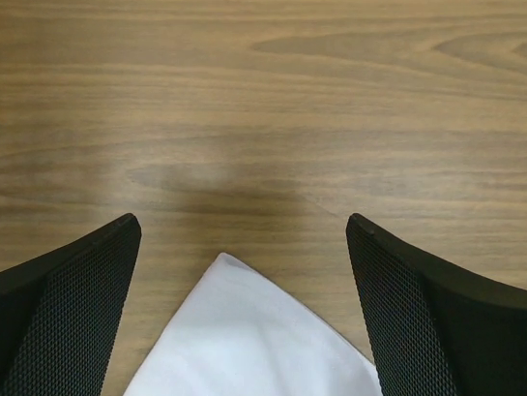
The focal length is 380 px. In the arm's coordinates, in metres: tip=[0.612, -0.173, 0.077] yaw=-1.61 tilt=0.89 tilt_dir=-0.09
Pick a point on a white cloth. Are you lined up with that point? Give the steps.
White cloth: pixel (240, 343)
Going straight down, the gripper lands at: (239, 211)
Gap right in the image: about 0.001 m
Gap up in the image: about -0.071 m
Image right, in the arm's axes = (cos(yaw), sin(yaw)) = (cos(-1.61), sin(-1.61)) = (-0.039, -0.999)
Image up, in the arm's axes = (-sin(yaw), cos(yaw)) = (0.999, -0.039)
Move = gap right * image right + gap up * image up = 0.001 * (-0.039, -0.999) + (-0.071) * (0.999, -0.039) = (-0.071, 0.002) m
New position = tip + move = (0.612, -0.173) + (-0.071, 0.002) = (0.541, -0.171) m
Length of the move = sqrt((-0.071)^2 + 0.002^2) = 0.071 m
Lined up (within 0.02 m)? 0.071 >= 0.02, so no
